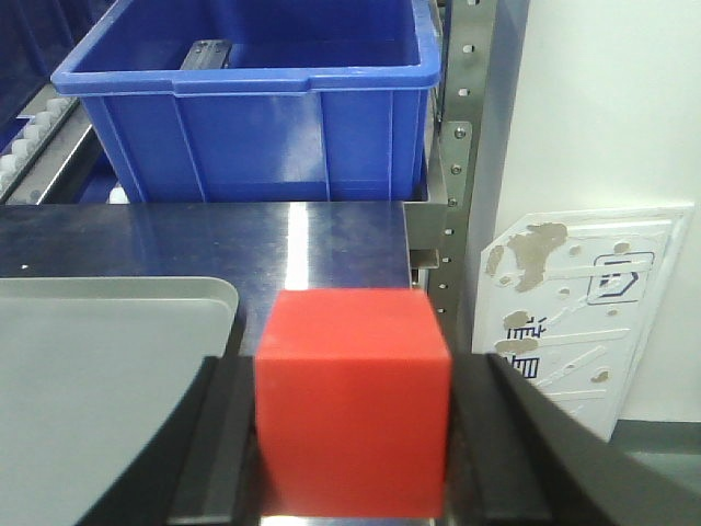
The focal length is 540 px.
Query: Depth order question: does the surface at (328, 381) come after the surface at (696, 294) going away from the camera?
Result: No.
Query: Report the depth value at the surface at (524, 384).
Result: 9.8 cm.
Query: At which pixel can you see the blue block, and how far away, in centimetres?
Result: I don't see the blue block anywhere in the frame.
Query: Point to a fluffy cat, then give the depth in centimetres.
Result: I'd need a view that shows the fluffy cat, and this one doesn't.
